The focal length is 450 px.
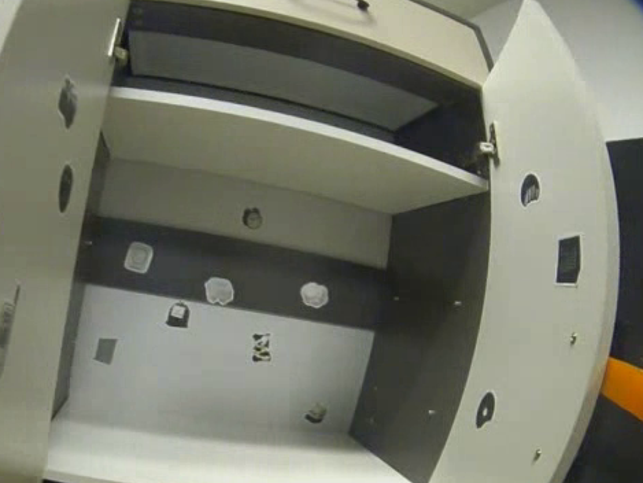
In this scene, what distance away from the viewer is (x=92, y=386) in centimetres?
57.3

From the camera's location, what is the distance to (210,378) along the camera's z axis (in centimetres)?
63.8

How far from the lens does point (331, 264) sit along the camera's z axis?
73.0cm

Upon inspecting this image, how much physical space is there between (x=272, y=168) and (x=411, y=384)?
39.1 centimetres

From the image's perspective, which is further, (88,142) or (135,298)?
(135,298)

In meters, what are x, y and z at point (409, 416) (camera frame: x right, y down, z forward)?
(0.142, 0.255, 0.567)

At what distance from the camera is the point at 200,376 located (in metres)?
0.634

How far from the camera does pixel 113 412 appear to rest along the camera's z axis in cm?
52.0

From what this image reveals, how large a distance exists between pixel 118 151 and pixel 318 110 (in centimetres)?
36.0

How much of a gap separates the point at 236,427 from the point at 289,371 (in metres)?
0.134

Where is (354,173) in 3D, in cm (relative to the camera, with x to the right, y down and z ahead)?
(5.0, -10.2, 59.2)

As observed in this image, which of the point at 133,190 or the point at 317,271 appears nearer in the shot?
the point at 133,190

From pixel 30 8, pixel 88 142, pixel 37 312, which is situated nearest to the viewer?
pixel 30 8

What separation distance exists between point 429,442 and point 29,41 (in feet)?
1.909

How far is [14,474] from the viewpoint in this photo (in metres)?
0.196

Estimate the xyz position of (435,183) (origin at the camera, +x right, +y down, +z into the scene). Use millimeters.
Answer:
(157, -89, 571)

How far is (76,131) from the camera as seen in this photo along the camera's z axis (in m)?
0.275

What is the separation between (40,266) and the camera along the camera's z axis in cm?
22.7

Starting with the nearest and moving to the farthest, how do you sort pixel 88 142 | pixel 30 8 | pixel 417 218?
pixel 30 8 < pixel 88 142 < pixel 417 218

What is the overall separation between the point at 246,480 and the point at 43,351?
27.9cm

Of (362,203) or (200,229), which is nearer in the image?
(200,229)

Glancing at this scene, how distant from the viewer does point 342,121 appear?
2.541 feet

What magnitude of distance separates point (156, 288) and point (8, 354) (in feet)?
1.512
